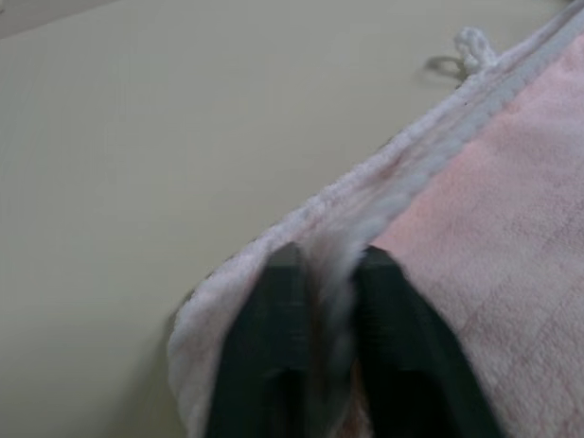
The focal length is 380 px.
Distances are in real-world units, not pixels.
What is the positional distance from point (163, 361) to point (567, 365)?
9.5cm

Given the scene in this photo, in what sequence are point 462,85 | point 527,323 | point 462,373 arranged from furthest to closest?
point 462,85 → point 527,323 → point 462,373

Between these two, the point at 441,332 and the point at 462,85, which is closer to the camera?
the point at 441,332

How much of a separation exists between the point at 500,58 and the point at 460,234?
0.138 metres

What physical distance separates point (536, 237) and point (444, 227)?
0.080 feet

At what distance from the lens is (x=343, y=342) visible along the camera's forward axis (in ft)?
0.231

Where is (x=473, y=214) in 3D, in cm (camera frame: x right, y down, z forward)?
(5.5, -0.1, 11.2)

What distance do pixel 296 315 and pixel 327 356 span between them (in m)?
0.013

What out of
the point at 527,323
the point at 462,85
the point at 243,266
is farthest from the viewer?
the point at 462,85

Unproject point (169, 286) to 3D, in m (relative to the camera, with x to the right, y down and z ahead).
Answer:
(-0.037, 0.021, 0.114)

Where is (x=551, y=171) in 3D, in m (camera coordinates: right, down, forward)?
(0.084, -0.015, 0.119)

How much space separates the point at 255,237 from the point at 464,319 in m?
0.066

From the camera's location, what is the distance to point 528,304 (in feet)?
0.290

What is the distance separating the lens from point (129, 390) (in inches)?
3.76

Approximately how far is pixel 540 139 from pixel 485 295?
2.84 inches

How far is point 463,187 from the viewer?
4.68 inches

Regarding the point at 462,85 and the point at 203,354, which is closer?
the point at 203,354

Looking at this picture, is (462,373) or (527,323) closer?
(462,373)

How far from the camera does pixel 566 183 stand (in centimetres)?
11.5

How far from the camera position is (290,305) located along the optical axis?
0.066m

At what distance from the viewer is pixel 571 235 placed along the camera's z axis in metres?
0.102

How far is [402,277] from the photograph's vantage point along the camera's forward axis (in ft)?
0.235

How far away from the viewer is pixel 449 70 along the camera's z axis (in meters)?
0.209
